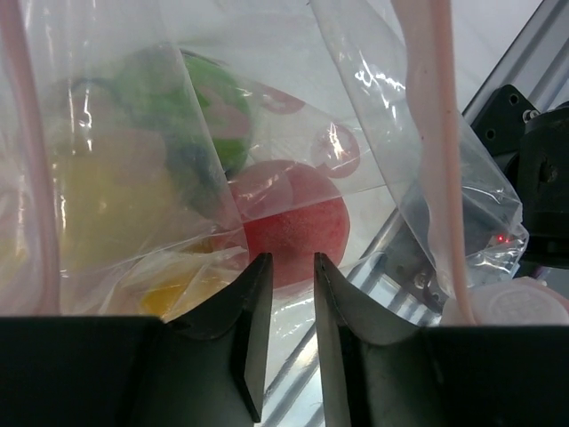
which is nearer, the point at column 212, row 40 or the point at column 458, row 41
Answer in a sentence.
The point at column 212, row 40 is closer to the camera.

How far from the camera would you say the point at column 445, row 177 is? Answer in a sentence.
Its depth is about 10.8 inches.

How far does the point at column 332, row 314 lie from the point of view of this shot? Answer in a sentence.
It's about 3.2 inches away.

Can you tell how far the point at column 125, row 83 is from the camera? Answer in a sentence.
That's 9.1 inches.

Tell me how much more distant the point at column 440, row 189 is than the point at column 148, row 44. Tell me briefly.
1.7 inches more distance.

